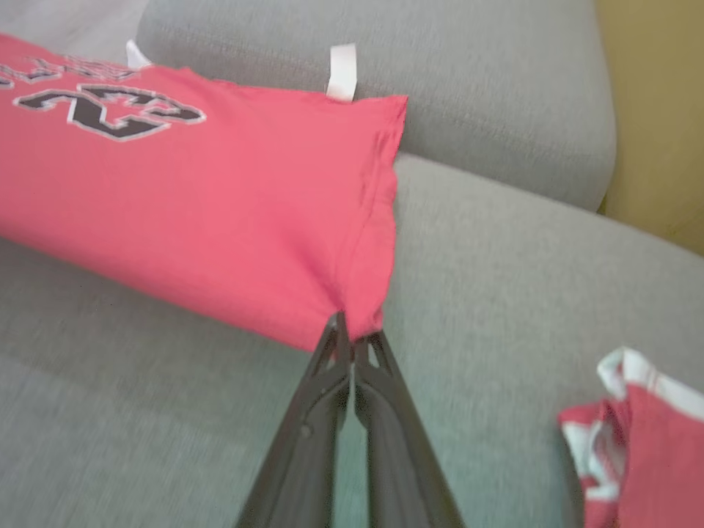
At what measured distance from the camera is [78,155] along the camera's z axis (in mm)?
184

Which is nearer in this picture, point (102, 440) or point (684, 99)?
point (102, 440)

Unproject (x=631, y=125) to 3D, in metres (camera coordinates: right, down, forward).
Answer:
(0.342, -0.170, 0.448)

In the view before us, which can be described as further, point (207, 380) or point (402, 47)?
point (402, 47)

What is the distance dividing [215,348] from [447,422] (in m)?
0.106

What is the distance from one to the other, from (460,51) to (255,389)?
41.0 cm

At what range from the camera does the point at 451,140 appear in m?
0.368

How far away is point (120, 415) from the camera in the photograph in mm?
131

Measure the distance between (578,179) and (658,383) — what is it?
29.2cm

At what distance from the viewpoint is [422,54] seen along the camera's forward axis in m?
0.390

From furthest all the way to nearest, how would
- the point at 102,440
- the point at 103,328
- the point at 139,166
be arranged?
the point at 139,166 → the point at 103,328 → the point at 102,440

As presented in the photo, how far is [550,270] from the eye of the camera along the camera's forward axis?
0.229m

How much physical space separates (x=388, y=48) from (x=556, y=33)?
0.265 m

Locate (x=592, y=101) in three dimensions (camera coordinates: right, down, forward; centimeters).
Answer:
(27.5, -18.6, 42.4)

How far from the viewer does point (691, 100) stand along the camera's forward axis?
1.213 feet

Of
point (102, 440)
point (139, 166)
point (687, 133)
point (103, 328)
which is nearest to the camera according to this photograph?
point (102, 440)

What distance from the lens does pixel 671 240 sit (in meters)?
0.375

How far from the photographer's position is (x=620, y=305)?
0.734 ft

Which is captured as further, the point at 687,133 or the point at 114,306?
the point at 687,133

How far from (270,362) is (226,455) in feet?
0.130

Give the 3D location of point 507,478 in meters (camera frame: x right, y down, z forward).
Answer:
(0.066, 0.090, 0.145)

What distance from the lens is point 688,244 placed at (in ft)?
1.198

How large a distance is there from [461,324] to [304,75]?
30.2 centimetres
